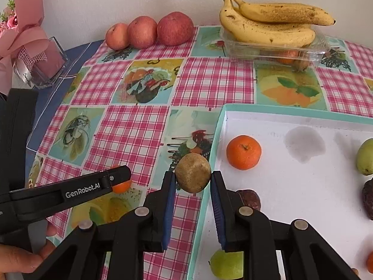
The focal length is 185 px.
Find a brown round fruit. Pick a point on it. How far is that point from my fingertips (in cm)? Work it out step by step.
Where the fingertips would meet: at (192, 180), depth ≈ 12.9 cm
Brown round fruit: at (192, 172), depth ≈ 11.2 cm
Ahead = object depth - fingertip depth = 11.2 - 12.9 = -1.7 cm
Right of the fingertips ≈ 0.0 cm
Down from the fingertips ≈ -0.9 cm
Total distance = √(ahead² + right² + down²) = √((-1.7)² + 0.0² + (-0.9)²) = 1.9 cm
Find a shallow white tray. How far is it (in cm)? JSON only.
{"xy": [306, 181], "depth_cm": 18.1}
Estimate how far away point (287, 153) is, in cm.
20.3
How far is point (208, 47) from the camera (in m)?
0.348
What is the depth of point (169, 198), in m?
0.091
